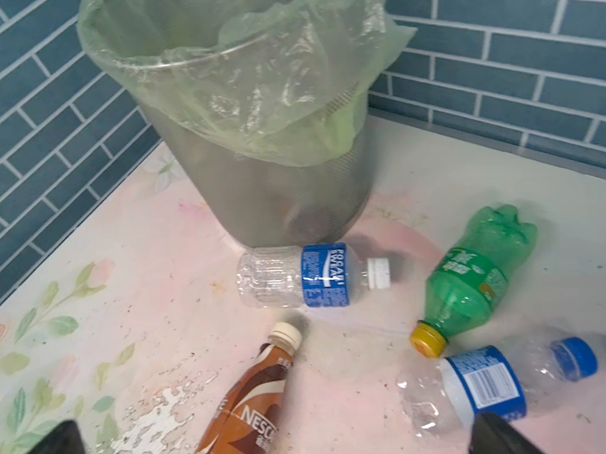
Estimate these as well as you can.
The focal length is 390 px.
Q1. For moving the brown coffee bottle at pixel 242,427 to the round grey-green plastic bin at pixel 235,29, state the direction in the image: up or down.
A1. up

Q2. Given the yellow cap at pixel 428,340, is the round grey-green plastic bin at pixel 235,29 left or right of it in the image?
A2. left

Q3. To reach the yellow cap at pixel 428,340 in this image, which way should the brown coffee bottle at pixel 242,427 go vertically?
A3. up

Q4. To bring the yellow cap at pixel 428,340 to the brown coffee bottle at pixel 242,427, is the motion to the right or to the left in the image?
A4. left

